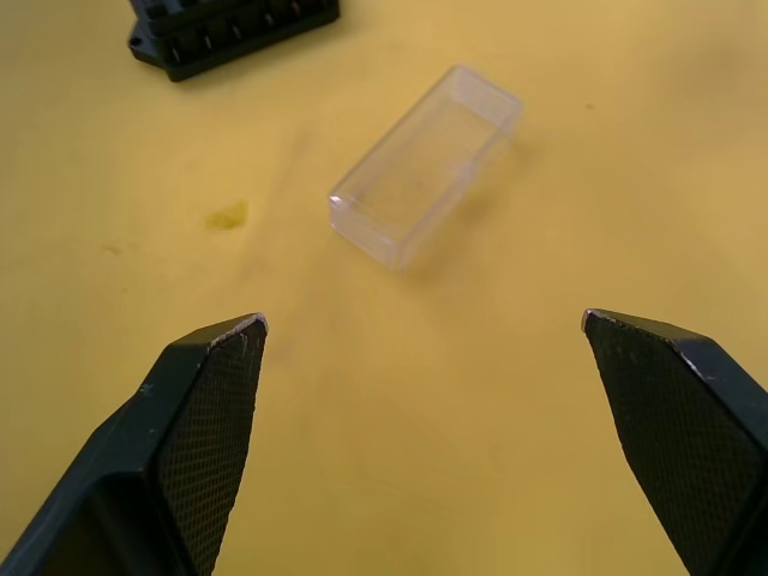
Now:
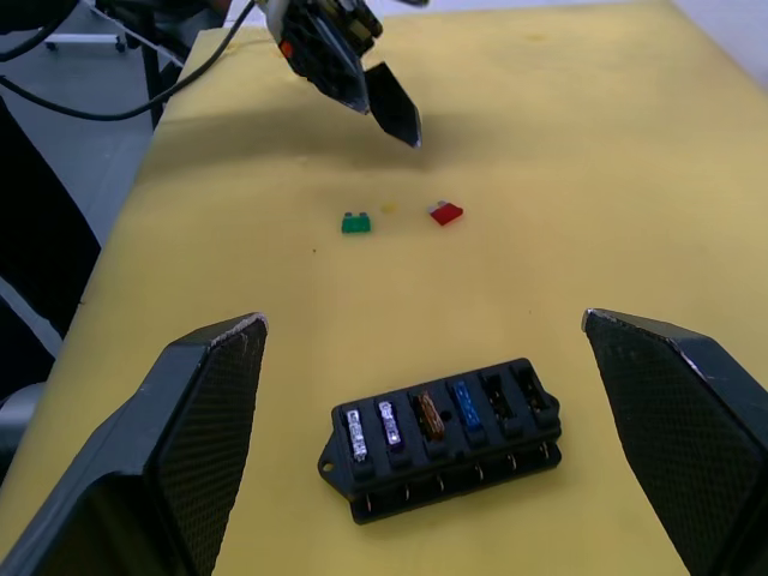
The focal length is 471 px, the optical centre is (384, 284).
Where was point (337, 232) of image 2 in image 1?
out of view
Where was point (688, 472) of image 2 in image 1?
on the gripper
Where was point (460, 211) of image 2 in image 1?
out of view
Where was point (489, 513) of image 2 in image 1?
[275, 67]
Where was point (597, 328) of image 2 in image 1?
on the gripper
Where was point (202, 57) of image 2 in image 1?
out of view
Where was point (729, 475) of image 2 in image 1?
on the gripper
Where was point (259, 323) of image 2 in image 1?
on the gripper
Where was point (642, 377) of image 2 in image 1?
on the gripper
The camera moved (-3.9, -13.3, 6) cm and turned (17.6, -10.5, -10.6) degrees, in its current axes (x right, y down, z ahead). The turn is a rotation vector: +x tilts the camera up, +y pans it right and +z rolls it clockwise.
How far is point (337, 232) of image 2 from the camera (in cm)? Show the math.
Same point in image 1: out of view, so can't triangulate
Estimated depth ~ 29.8 cm
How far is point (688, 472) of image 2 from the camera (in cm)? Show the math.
Same point in image 1: it moves with the camera, so can't triangulate
Estimated depth ~ 7.0 cm
